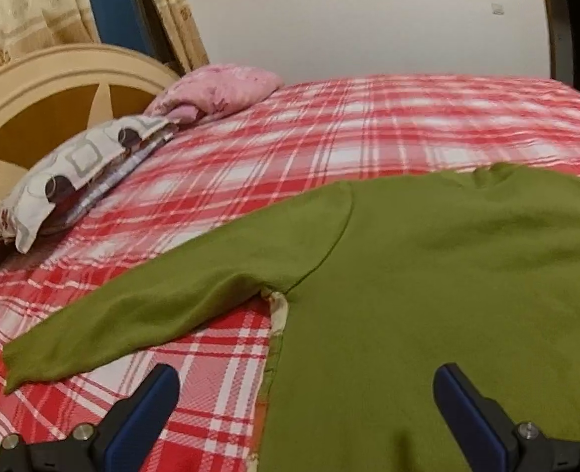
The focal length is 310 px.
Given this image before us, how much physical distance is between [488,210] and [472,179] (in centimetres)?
8.9

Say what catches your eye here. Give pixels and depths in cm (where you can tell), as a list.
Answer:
- pink pillow [224,88]: 95.9 cm
- bed [363,138]: 46.0 cm
- green sweater [463,288]: 18.4 cm
- round cream headboard [15,103]
- patterned pillow [74,178]: 52.9 cm

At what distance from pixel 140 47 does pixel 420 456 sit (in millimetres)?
1781

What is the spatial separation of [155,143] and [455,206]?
0.80 m

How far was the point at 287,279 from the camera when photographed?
0.22 m

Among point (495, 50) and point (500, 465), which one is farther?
point (495, 50)

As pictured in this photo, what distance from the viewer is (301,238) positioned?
272 millimetres

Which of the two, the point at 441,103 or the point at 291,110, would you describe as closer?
the point at 441,103

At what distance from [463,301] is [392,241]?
8.1cm

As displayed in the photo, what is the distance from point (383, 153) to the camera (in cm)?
40.6

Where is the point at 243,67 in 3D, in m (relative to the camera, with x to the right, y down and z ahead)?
(-0.218, -0.785, 1.247)

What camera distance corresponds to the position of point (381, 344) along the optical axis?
166 millimetres

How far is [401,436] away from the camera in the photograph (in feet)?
0.39

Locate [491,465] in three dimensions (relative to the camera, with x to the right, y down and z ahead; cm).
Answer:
(5.4, 5.9, 5.0)

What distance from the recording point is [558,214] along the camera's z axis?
0.21 metres

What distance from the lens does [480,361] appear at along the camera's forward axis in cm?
13.9

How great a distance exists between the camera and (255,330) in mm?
208

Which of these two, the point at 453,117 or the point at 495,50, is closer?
the point at 453,117
